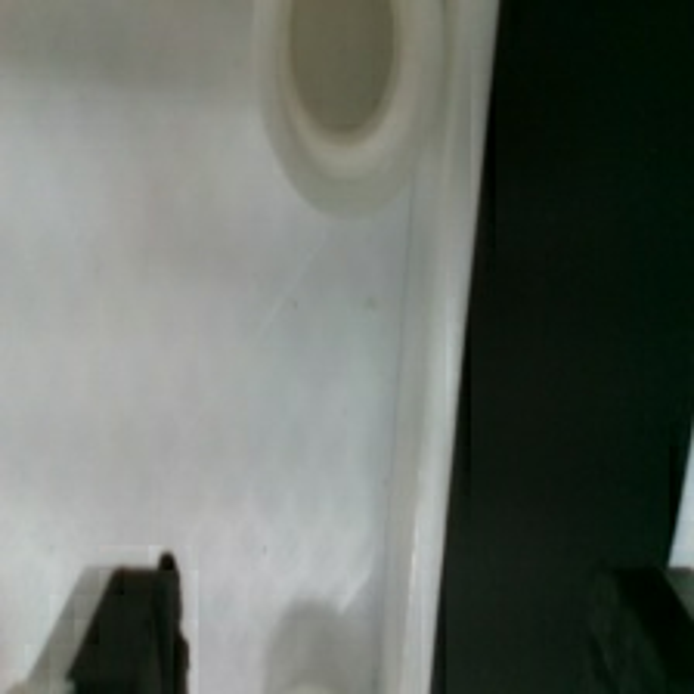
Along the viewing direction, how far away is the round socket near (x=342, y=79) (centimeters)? 11.8 centimeters
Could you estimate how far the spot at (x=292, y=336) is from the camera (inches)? 5.1 inches
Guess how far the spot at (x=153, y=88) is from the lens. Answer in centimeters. 11.5 centimeters
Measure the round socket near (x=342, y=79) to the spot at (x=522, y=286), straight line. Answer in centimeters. 5.8 centimeters
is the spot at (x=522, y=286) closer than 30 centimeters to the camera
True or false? true
